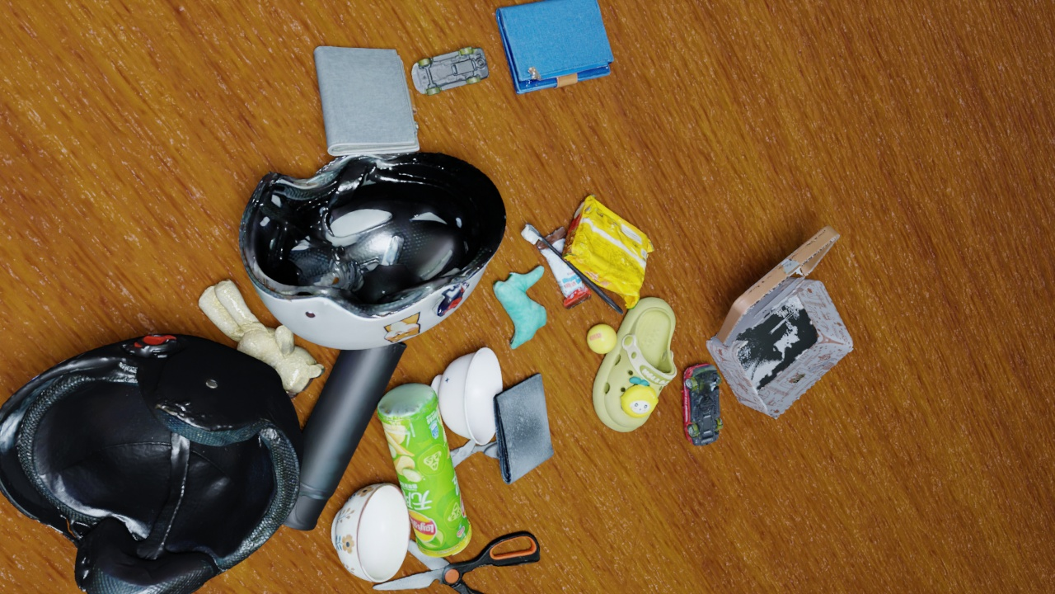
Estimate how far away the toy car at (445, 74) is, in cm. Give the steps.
Edge pixels: (412, 80), (486, 60)
True span across the view ≈ 9.0 cm
Span in pixels = √((486 - 412)² + (80 - 60)²) = 77 px
Focal length ≈ 760 px
Depth = focal length × true span / span in pixels = 760 × 9.0 / 77 = 88.8 cm
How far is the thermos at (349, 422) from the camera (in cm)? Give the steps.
Edge pixels: (374, 347), (290, 527)
True span across the view ≈ 23.3 cm
Span in pixels = √((374 - 290)² + (527 - 347)²) = 199 px
Depth = focal length × true span / span in pixels = 760 × 23.3 / 199 = 89.0 cm
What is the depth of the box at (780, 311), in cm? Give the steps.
Edge pixels: (709, 352), (838, 234)
True span across the view ≈ 24.5 cm
Span in pixels = √((838 - 709)² + (352 - 234)²) = 175 px
Depth = focal length × true span / span in pixels = 760 × 24.5 / 175 = 106.4 cm
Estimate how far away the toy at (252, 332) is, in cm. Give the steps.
Edge pixels: (207, 287), (310, 381)
True span across the view ≈ 15.8 cm
Span in pixels = √((310 - 207)² + (381 - 287)²) = 139 px
Depth = focal length × true span / span in pixels = 760 × 15.8 / 139 = 86.4 cm
